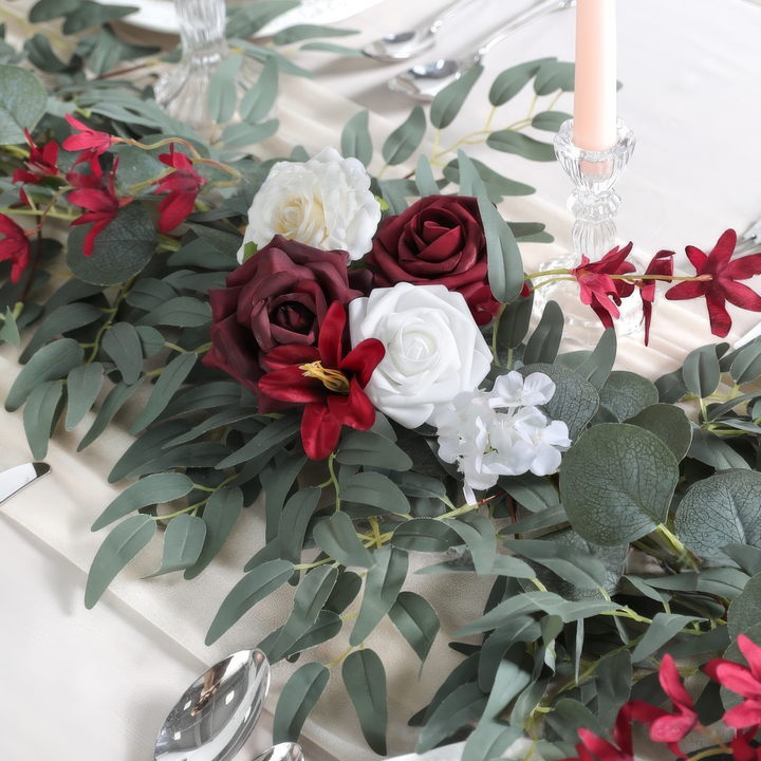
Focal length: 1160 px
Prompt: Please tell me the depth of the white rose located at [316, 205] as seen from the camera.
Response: 0.648 m

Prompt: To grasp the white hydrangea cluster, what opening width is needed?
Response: 0.062 m

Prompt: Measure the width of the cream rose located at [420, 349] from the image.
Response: 0.066 m

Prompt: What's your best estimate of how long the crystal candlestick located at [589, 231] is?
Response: 0.140 m

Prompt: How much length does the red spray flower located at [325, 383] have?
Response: 0.079 m

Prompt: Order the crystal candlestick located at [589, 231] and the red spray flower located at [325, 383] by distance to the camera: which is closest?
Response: The red spray flower

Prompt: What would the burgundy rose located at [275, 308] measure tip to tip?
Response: 0.086 m

